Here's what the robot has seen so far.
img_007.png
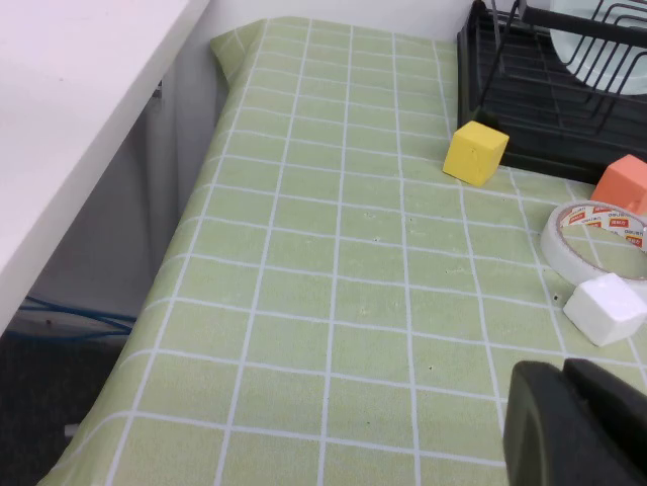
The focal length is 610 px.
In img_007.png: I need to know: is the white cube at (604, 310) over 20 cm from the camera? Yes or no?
Yes
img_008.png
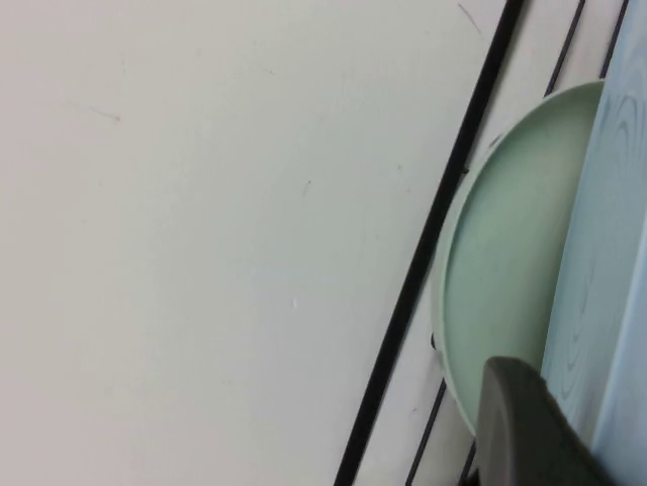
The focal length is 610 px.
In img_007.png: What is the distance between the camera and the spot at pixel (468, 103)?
58.4 cm
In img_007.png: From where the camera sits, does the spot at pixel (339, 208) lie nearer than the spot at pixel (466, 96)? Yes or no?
Yes
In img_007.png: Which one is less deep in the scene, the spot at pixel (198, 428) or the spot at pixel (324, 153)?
The spot at pixel (198, 428)
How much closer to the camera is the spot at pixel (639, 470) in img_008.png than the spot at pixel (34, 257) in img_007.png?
27.1 cm
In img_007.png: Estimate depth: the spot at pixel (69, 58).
51.7 cm
